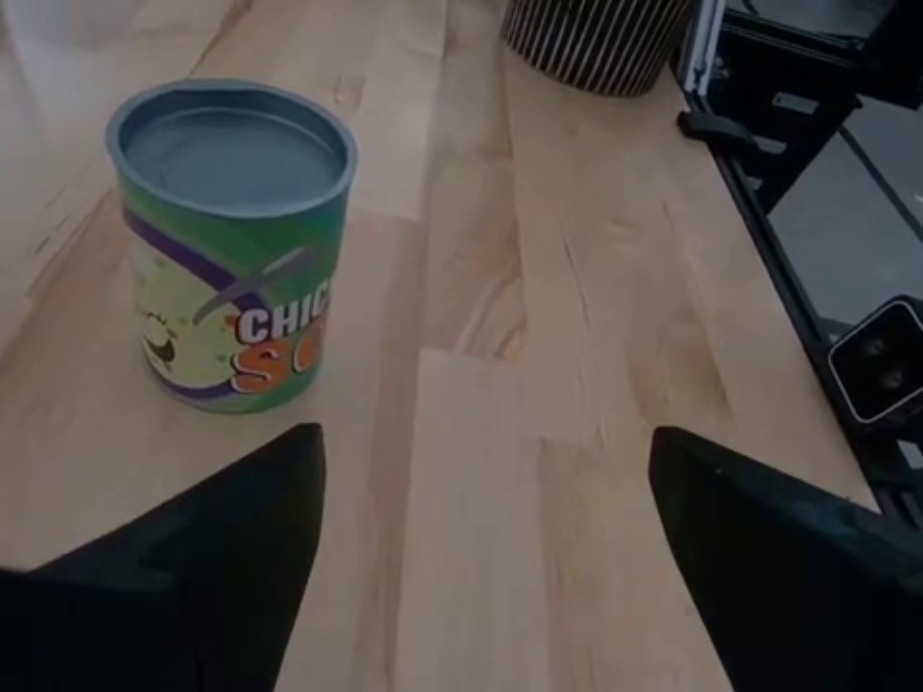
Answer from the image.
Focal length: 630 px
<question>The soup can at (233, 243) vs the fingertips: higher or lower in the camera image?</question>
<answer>Higher.</answer>
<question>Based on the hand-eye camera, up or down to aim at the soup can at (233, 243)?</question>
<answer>Up.</answer>
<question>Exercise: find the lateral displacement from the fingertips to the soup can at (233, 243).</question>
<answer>Left 0.06 m.</answer>
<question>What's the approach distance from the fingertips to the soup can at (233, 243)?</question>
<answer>0.06 m.</answer>
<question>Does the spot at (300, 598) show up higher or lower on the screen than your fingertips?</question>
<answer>Lower.</answer>
